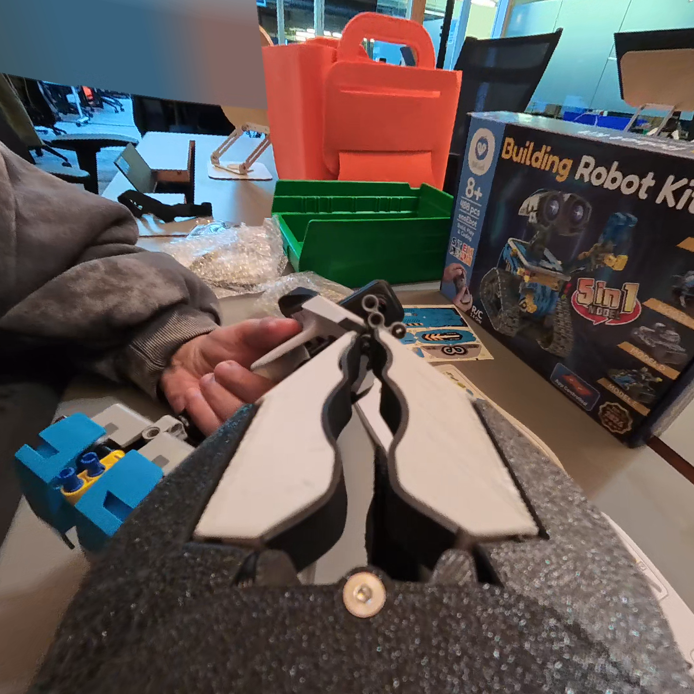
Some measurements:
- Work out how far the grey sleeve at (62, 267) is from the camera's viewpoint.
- about 32 centimeters
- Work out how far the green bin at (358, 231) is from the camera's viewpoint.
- about 47 centimeters
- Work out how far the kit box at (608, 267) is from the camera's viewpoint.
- about 29 centimeters
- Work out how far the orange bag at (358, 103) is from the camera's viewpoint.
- about 59 centimeters
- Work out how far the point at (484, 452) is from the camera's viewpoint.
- about 8 centimeters
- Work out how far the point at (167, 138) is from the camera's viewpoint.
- about 144 centimeters
